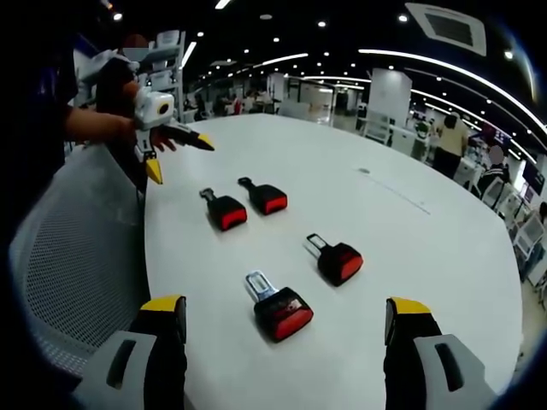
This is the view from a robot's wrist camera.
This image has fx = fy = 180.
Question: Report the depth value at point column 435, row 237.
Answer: 0.293m

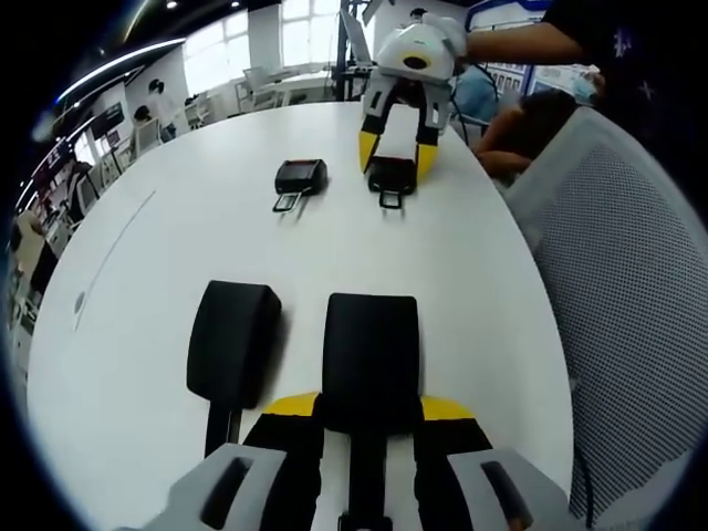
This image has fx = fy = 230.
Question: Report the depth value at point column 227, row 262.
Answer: 0.183m

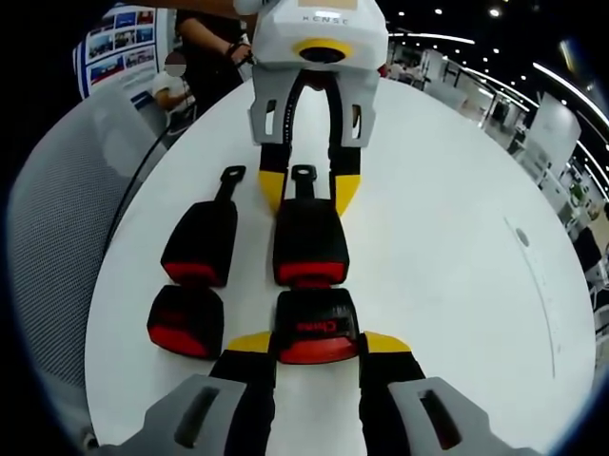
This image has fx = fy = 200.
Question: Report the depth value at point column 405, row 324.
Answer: 0.137m

